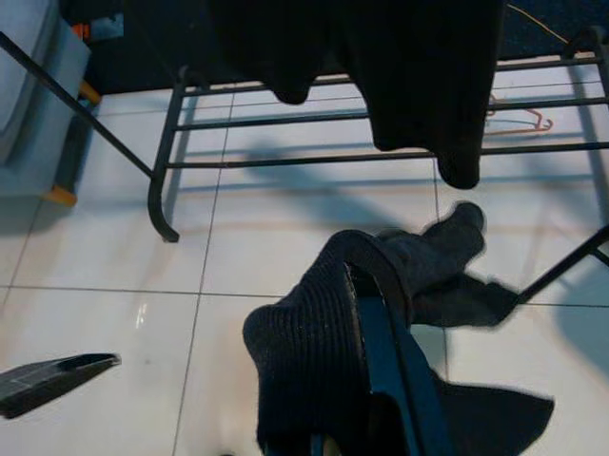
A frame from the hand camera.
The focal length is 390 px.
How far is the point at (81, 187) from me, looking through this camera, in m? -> 1.106 metres
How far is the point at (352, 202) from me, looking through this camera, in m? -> 0.922 metres
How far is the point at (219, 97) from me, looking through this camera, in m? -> 1.120 metres
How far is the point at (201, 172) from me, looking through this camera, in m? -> 1.041 metres
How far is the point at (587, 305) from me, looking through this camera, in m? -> 0.756 metres
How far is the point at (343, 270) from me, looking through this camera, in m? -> 0.097 metres
